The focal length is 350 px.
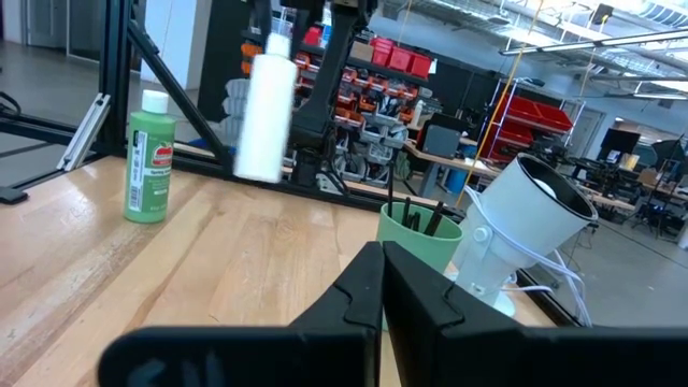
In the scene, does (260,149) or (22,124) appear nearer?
(260,149)

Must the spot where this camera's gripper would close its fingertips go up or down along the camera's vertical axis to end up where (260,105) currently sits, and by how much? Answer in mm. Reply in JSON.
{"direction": "up", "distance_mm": 113}

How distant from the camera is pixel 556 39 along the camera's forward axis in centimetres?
457.8

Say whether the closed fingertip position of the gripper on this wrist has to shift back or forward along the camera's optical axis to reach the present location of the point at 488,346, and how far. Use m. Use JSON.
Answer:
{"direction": "back", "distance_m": 0.068}

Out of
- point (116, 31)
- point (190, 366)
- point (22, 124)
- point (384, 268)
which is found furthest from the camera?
point (22, 124)

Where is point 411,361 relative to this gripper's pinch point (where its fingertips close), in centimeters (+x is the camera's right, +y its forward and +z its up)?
(0.3, -3.5, -1.7)

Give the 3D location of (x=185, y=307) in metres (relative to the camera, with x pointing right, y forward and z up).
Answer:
(-0.150, 0.326, -0.105)

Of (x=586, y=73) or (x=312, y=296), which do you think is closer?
(x=312, y=296)

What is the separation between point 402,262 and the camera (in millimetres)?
87

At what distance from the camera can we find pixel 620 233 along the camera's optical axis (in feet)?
15.657

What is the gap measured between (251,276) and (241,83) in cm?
232.3

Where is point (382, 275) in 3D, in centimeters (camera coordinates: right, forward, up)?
(0.8, 8.1, -1.8)

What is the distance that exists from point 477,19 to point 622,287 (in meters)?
3.616

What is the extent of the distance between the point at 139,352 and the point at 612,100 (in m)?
6.261

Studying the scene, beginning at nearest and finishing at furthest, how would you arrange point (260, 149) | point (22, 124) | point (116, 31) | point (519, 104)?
point (260, 149)
point (116, 31)
point (22, 124)
point (519, 104)

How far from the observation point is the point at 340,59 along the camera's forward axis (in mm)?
617

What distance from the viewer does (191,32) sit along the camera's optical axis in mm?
3650

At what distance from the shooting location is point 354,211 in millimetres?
688

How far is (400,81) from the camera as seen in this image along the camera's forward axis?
214.9 centimetres

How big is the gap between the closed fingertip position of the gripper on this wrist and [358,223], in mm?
526

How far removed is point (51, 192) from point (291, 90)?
0.352 meters

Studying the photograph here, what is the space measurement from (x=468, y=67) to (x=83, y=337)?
508.5cm

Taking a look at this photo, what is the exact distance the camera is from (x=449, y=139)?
2.226 meters

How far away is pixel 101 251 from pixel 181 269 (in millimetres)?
85

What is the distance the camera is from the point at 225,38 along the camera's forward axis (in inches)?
133.57

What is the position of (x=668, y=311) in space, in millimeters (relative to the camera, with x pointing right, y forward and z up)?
(2569, 2773, -923)

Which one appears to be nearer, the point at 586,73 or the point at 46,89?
the point at 46,89
